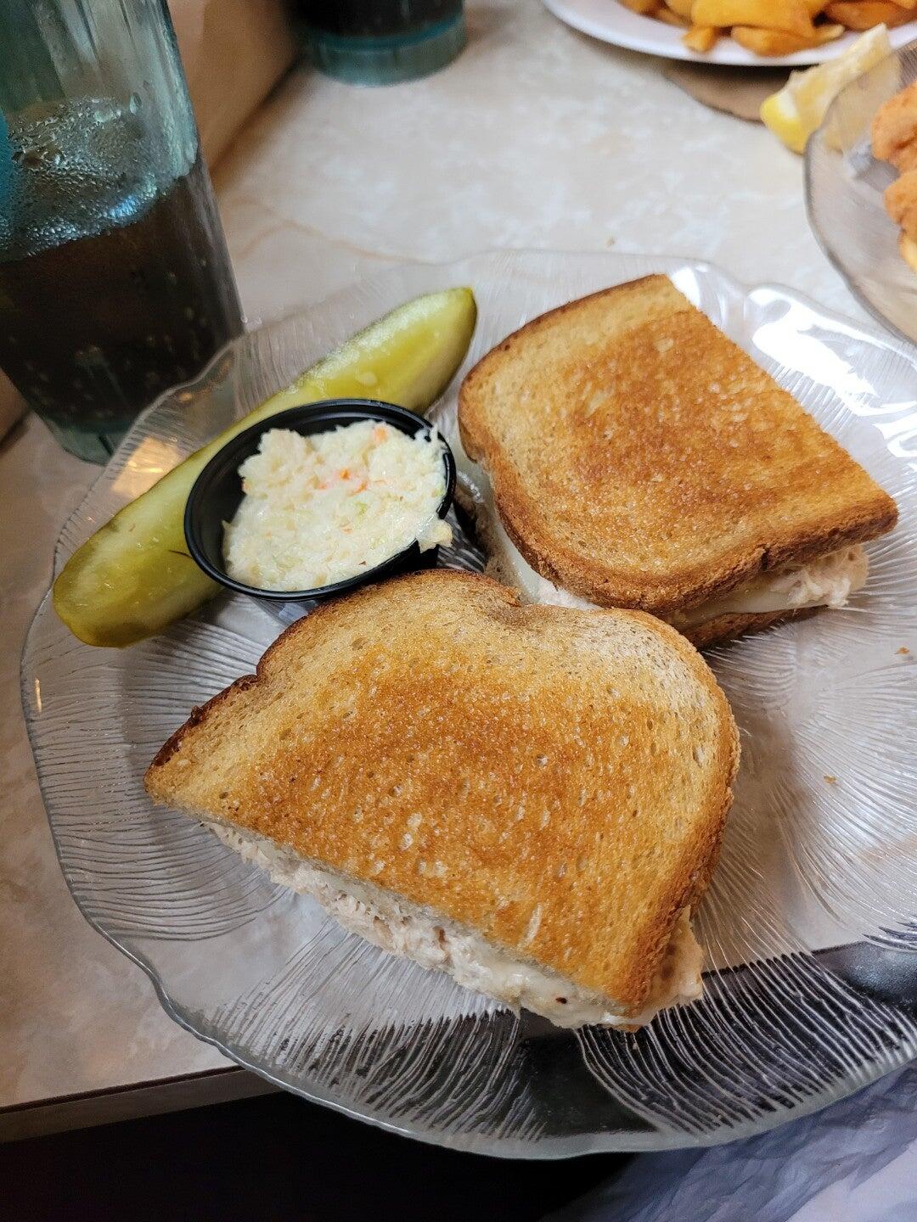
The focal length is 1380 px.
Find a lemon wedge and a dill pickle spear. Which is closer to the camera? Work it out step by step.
Lemon wedge: at (819, 89), depth ≈ 44.3 cm
Dill pickle spear: at (153, 524), depth ≈ 33.8 cm
Depths: 33.8 < 44.3
Answer: dill pickle spear
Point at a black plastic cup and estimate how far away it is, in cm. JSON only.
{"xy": [229, 496], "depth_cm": 34.5}
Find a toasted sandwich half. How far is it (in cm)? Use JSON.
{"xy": [478, 789], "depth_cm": 28.9}
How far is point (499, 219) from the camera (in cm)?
46.6
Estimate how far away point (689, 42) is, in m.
0.473
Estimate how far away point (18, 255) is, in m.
0.322
